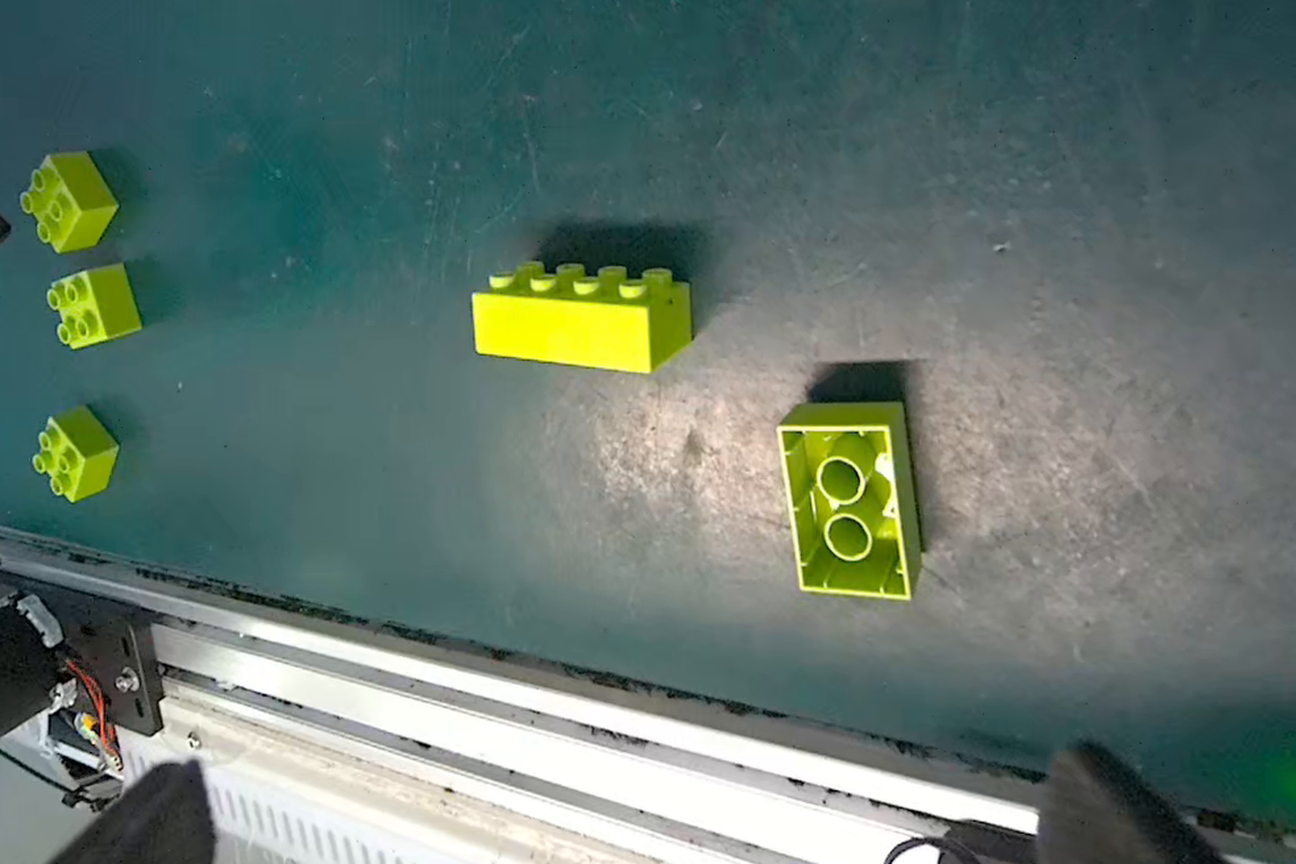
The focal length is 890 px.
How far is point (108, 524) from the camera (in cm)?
48.4
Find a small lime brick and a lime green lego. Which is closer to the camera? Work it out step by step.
Small lime brick: pixel (65, 199), depth ≈ 40.6 cm
Lime green lego: pixel (846, 456), depth ≈ 24.6 cm
Comparison: 24.6 < 40.6
Closer to the camera: lime green lego
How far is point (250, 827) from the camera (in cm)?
46.9
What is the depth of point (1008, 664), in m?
0.259
